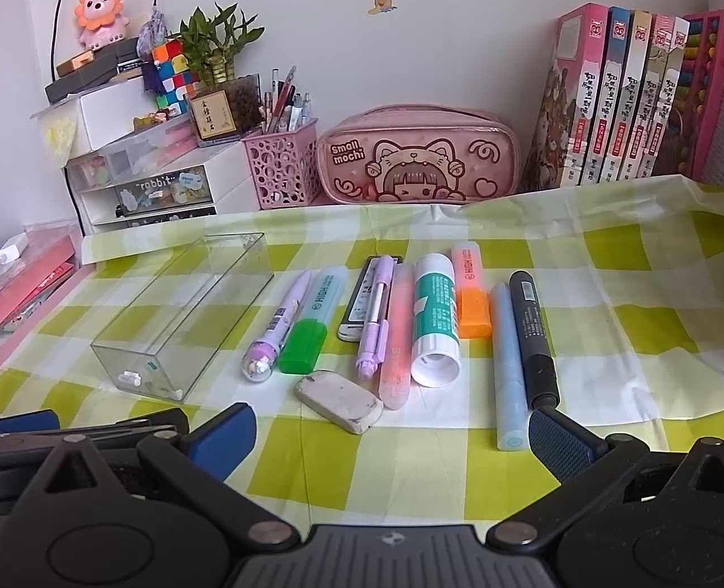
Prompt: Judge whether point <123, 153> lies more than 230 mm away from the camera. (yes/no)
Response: yes

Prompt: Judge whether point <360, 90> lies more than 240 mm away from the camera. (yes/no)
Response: yes

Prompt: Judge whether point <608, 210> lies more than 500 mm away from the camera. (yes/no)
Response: no

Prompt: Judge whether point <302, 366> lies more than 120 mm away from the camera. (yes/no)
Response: yes

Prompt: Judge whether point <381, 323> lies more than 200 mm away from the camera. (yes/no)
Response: yes

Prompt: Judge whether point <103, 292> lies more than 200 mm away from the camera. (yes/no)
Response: yes

